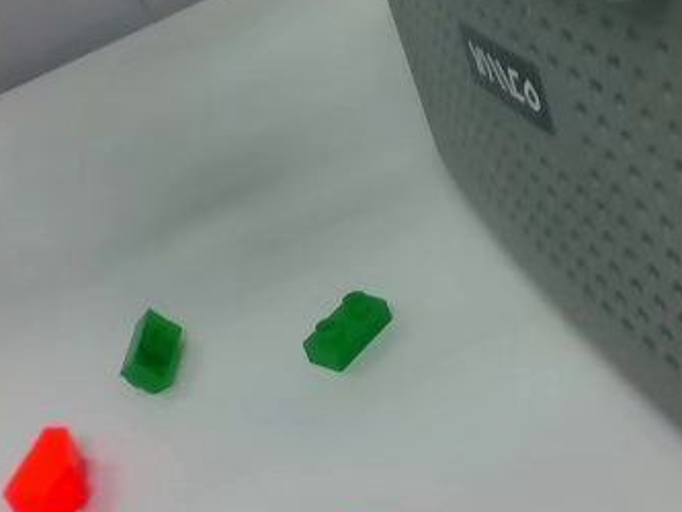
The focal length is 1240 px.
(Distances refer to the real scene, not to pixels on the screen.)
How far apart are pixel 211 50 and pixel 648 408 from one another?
406mm

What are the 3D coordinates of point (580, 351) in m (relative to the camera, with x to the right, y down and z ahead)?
(0.078, 0.031, 0.409)

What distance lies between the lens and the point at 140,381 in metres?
0.46

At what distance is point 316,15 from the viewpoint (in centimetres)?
70.1

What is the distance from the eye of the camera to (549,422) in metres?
0.39

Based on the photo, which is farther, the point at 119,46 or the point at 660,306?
the point at 119,46

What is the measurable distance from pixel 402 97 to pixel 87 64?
24.9 centimetres

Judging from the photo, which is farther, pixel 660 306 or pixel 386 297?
pixel 386 297

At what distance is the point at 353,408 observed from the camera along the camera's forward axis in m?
0.42

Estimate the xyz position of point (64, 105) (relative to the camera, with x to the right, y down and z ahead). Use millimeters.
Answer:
(-159, -87, 711)

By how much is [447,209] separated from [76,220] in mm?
195

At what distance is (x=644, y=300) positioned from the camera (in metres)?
0.34

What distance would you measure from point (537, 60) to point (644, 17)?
67 mm

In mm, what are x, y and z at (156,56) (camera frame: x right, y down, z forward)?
(-109, -118, 728)

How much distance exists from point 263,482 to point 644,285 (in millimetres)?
146

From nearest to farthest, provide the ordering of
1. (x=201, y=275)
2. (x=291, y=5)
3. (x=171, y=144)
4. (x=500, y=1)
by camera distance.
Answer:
(x=500, y=1) < (x=201, y=275) < (x=171, y=144) < (x=291, y=5)

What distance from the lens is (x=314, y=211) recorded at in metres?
0.53

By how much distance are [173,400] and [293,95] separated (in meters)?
0.22

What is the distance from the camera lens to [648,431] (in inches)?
14.70

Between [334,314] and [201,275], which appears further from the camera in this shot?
[201,275]

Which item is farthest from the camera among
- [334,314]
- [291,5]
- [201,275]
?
[291,5]

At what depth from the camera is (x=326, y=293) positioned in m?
0.48

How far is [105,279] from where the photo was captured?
54.3 centimetres
